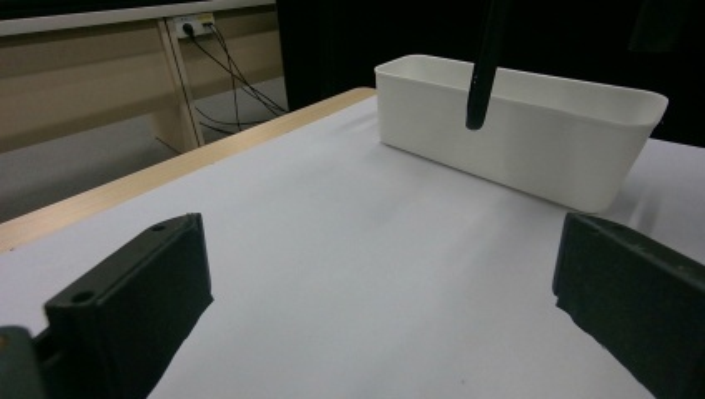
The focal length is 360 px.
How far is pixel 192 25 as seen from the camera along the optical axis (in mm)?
1492

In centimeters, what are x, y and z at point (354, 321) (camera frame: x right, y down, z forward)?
(0.3, 8.4, 24.7)

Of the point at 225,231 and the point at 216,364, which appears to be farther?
the point at 225,231

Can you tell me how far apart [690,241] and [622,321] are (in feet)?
1.103

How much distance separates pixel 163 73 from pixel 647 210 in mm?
1672

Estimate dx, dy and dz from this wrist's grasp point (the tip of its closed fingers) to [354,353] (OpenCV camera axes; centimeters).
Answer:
(-0.8, 9.1, 11.5)

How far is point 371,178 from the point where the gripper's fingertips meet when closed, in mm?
294

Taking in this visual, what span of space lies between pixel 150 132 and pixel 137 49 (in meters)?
0.847

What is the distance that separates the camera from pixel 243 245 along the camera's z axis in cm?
31.4

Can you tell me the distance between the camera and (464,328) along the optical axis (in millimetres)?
241

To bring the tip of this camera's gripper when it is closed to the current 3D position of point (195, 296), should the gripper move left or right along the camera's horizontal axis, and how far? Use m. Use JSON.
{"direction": "left", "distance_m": 0.047}

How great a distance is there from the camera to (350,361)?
0.730ft

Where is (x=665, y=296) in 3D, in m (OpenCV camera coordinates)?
(0.058, 0.018, 0.066)

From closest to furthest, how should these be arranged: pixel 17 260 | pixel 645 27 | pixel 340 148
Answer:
pixel 645 27, pixel 17 260, pixel 340 148

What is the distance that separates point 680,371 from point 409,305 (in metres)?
0.201

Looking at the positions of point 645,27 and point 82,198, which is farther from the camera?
point 82,198

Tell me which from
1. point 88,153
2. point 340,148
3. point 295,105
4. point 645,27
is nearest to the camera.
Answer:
point 645,27

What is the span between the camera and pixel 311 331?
24.1cm

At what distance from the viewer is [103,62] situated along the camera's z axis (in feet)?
4.408

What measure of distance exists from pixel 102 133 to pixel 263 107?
1.036m

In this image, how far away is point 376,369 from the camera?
0.713 feet

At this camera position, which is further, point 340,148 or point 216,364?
point 340,148

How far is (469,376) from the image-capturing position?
0.214m

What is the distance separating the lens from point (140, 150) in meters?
1.961

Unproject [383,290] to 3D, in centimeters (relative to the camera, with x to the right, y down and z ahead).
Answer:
(2.4, 6.8, 27.0)

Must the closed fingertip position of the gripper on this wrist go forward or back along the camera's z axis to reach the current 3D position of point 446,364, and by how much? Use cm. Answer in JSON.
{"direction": "forward", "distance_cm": 10.7}

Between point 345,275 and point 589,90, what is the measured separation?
12.40 inches
